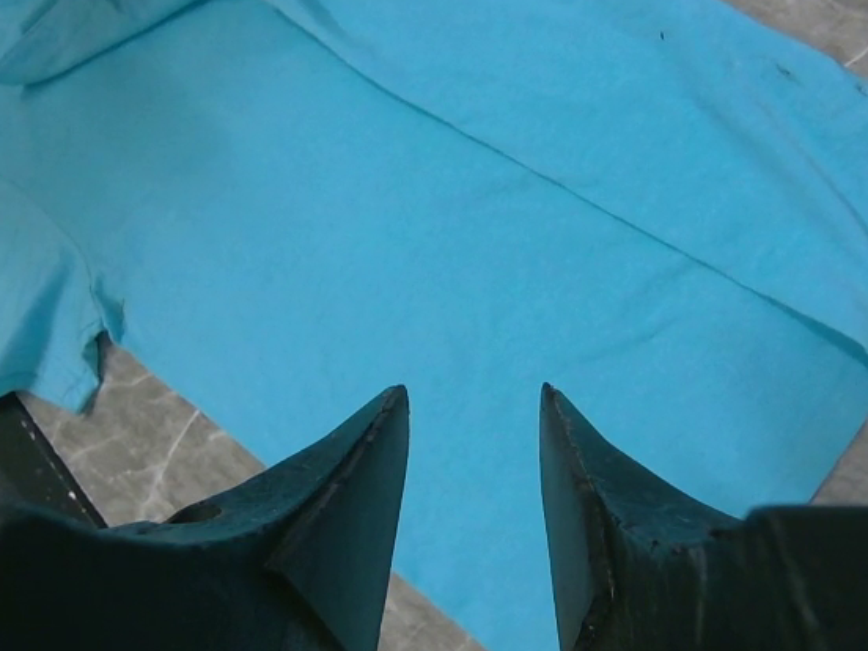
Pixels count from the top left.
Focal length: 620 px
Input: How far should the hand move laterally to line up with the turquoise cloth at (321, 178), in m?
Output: The lateral offset of the turquoise cloth at (321, 178) from the gripper fingertips is 0.092 m left.
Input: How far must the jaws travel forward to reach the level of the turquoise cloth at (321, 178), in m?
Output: The turquoise cloth at (321, 178) lies ahead of the gripper tips, along the gripper axis, by 0.200 m.
